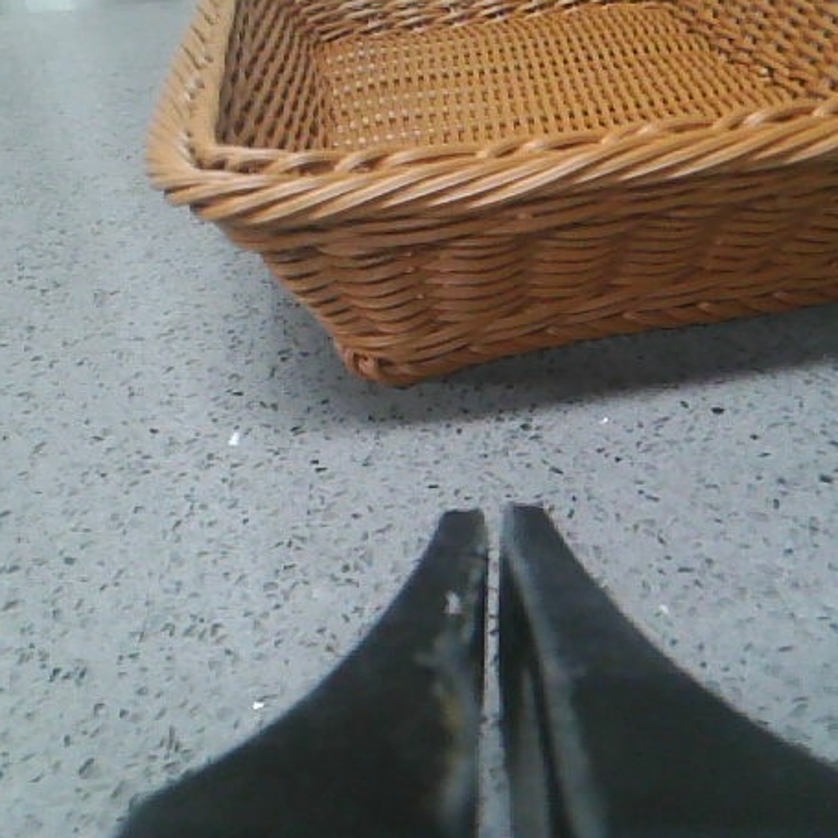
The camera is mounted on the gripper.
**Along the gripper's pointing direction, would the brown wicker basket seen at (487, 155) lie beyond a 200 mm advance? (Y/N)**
N

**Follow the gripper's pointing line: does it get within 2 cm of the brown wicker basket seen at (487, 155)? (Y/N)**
N

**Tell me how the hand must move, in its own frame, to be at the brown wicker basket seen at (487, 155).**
2 mm to the right, 48 mm up, 76 mm forward

